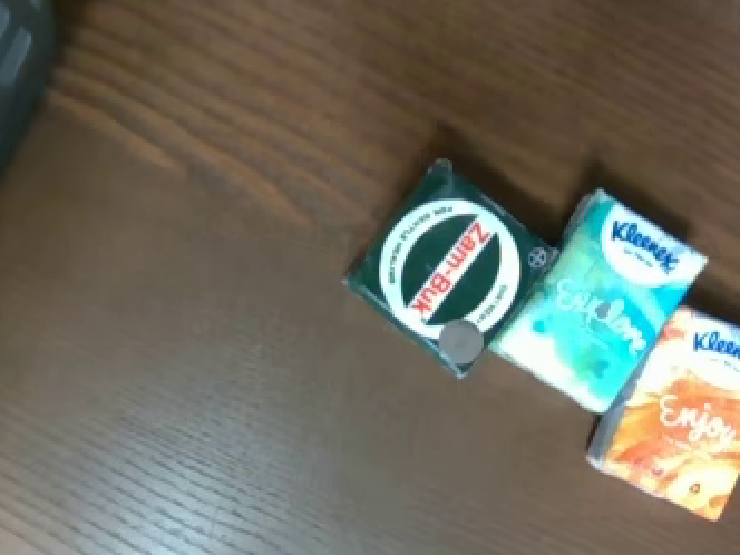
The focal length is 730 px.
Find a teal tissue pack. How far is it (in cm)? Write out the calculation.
Position in the image: (580, 335)
Edges: (547, 382), (649, 223)
Size in the image = sqrt((649 - 547)^2 + (382 - 223)^2) = 189 px
Real size: about 7.3 cm
Distance = focal length * real size / size in the image = 730 * 7.3 / 189 = 28.2 cm
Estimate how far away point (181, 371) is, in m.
0.314
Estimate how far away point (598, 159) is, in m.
0.306
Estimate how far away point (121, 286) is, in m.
0.312
